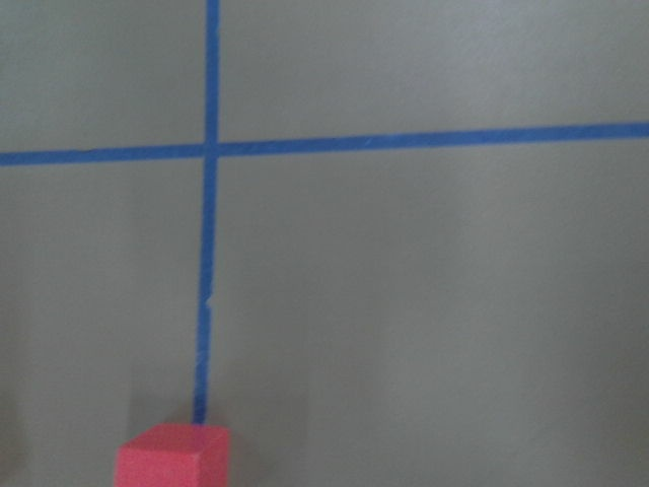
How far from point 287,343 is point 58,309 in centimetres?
16.8

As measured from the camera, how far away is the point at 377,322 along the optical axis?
0.305 meters

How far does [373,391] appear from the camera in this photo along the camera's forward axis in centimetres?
30.2

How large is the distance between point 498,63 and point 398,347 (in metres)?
0.198

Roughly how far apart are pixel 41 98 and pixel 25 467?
0.265 meters

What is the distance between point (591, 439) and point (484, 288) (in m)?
0.111

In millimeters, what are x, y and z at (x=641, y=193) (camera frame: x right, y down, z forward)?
(198, -30, 291)

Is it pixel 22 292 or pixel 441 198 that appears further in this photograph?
pixel 22 292

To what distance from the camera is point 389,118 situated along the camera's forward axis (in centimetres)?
31.4

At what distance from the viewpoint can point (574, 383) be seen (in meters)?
0.288

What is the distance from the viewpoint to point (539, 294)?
29.4 cm

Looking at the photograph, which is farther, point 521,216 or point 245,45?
point 245,45

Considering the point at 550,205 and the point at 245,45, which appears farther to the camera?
the point at 245,45

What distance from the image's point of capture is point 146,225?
33.0cm

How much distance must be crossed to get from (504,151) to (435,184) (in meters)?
0.049

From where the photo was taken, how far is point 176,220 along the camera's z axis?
12.89 inches

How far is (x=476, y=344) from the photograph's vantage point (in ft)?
0.974

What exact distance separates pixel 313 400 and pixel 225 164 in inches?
6.70

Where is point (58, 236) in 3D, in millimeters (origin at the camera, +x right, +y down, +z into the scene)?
(-192, -4, 338)

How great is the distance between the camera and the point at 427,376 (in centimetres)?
29.9

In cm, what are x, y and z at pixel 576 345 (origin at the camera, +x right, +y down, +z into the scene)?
(15.6, 6.4, 28.9)
